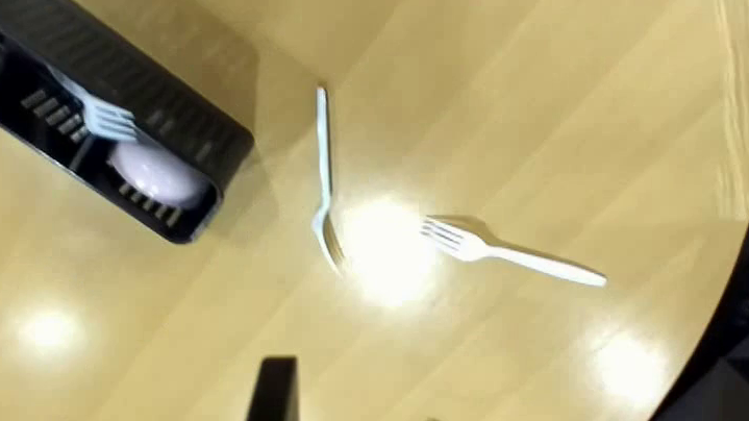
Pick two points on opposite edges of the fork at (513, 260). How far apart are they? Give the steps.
True size ~ 15.2 cm
Edges: (420, 230), (589, 285)
Size in the image = sqrt((589 - 420)**2 + (285 - 230)**2) = 178 px
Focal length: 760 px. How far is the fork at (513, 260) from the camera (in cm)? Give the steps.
Distance = focal length * true size / size in the image = 760 * 15.2 / 178 = 64.9 cm
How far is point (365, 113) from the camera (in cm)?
59.4
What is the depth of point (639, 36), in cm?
54.1
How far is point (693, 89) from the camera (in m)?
0.556
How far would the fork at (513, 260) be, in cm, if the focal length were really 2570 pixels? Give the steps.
Distance = focal length * true size / size in the image = 2570 * 15.2 / 178 = 219.5 cm
